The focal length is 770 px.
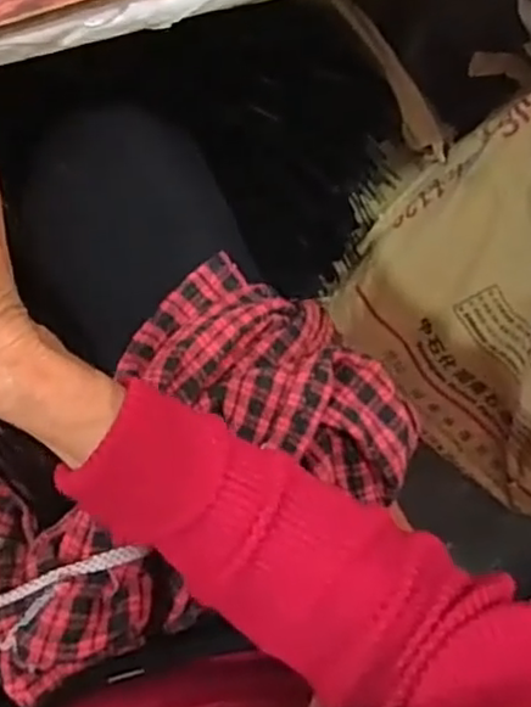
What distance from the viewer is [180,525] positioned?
318 mm

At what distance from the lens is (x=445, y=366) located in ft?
3.36

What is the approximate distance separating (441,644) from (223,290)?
22.7 centimetres

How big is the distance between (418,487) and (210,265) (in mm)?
767

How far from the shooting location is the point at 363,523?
1.107ft

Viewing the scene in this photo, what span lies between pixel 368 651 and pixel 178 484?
0.298 ft

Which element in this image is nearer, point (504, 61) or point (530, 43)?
point (530, 43)

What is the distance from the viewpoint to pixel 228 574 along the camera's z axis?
31.9cm

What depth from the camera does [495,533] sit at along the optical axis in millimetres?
1145

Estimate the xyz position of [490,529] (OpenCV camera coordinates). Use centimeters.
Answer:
(29.7, 22.9, 114.5)

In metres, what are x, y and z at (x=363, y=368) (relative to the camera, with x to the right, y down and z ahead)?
(0.054, 0.006, 0.454)

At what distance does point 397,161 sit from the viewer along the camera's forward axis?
107.8cm

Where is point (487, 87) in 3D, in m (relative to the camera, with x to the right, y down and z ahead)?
(0.307, -0.370, 1.064)

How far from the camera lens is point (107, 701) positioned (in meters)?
0.42

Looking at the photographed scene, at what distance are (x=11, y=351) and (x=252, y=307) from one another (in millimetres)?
181

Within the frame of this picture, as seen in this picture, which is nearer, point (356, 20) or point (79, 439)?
point (79, 439)

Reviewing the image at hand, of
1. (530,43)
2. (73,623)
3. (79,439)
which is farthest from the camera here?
(530,43)

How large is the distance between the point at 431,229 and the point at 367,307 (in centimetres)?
13.8

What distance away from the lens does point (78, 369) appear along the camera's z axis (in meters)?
0.30

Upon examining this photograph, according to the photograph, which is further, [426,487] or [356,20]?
[426,487]

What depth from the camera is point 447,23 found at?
3.463 feet

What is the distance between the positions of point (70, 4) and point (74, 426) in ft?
0.67

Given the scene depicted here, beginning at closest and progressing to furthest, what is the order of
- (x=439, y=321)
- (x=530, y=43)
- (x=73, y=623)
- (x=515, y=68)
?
(x=73, y=623), (x=530, y=43), (x=515, y=68), (x=439, y=321)
